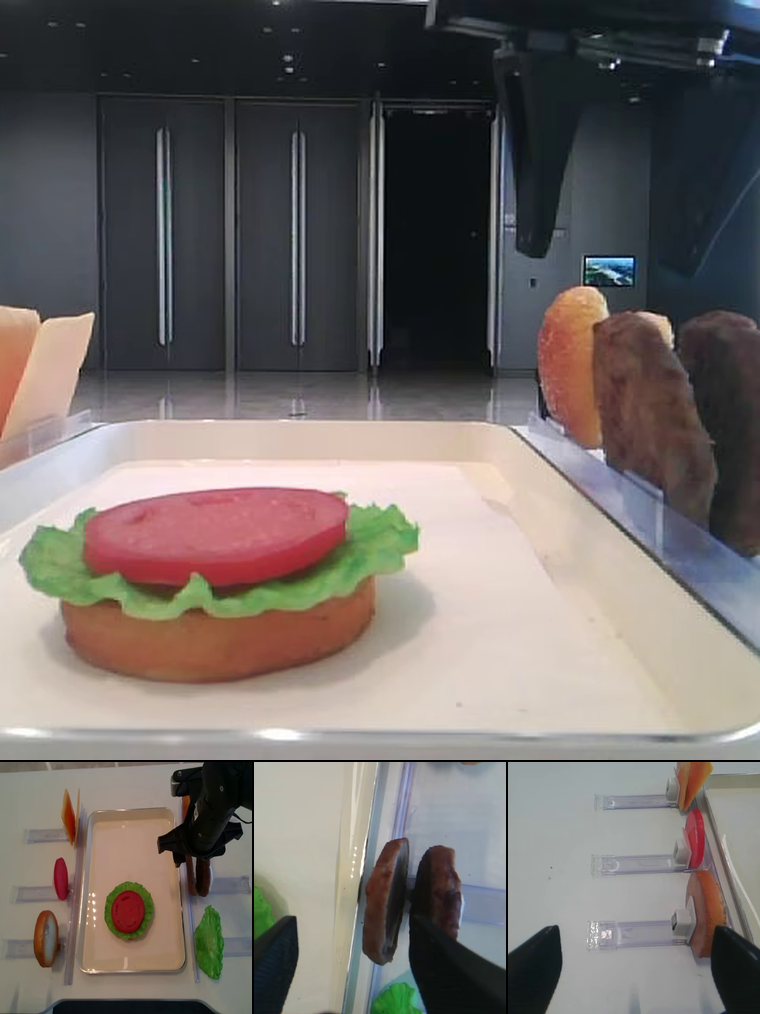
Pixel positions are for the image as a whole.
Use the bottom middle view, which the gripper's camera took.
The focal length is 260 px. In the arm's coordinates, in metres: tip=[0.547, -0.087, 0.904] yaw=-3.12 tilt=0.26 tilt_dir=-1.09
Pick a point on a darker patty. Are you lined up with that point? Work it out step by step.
Darker patty: at (439, 890)
Going straight down, the gripper lands at: (358, 916)
Gap right in the picture ≈ 0.044 m
Gap up in the picture ≈ 0.016 m
Picture right, in the arm's axes = (cos(yaw), sin(yaw)) = (cos(-3.12), sin(-3.12)) = (-1.000, -0.022)
Picture up, in the arm's axes = (-sin(yaw), cos(yaw)) = (0.022, -1.000)
Move = gap right · picture right + gap up · picture up = 0.044 · (-1.000, -0.022) + 0.016 · (0.022, -1.000) = (-0.044, -0.017) m
Target = tip + move = (0.547, -0.087) + (-0.044, -0.017) = (0.503, -0.104) m
Length of the move = √((-0.044)² + (-0.017)²) = 0.047 m
Lined up (within 0.02 m)? 0.047 ≥ 0.02, so no
